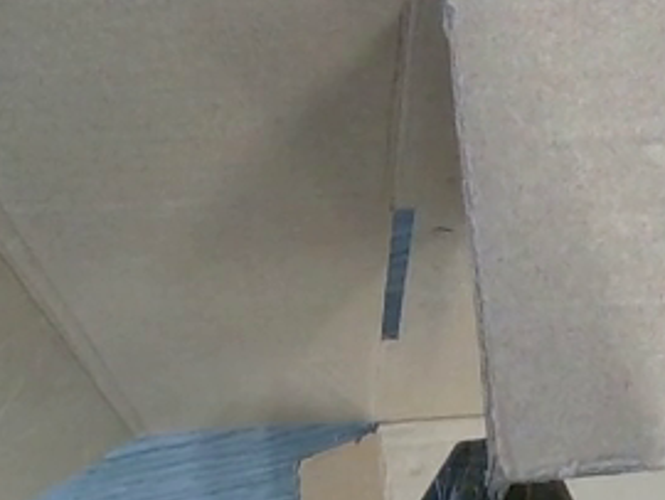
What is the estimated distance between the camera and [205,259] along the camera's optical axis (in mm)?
169

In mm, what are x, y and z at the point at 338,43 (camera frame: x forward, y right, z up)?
(118, 1, 24)

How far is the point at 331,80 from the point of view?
0.407 feet

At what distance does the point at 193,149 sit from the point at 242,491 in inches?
6.13

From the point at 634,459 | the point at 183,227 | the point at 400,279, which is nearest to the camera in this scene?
the point at 634,459

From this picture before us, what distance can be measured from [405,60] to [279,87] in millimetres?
16

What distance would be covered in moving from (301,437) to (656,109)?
0.617 feet

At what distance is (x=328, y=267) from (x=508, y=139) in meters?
0.08

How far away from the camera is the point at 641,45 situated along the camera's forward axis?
0.10 metres

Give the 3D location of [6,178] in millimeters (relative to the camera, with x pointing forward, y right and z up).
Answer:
(138, -42, 9)

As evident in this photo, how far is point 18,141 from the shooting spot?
0.430 ft

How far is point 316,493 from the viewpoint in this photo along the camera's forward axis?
258 mm

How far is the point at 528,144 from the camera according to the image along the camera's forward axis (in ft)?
0.32

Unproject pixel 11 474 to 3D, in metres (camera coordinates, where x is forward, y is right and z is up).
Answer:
(0.216, -0.068, -0.048)

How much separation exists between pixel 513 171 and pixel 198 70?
4.3cm

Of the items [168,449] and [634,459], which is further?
[168,449]

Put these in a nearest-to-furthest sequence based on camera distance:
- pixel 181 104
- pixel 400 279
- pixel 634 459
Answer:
1. pixel 634 459
2. pixel 181 104
3. pixel 400 279

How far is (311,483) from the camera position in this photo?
25.7cm

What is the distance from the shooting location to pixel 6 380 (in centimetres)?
18.7

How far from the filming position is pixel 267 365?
0.745 ft

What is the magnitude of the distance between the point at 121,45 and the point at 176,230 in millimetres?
45

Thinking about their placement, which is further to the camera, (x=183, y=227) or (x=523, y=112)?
(x=183, y=227)
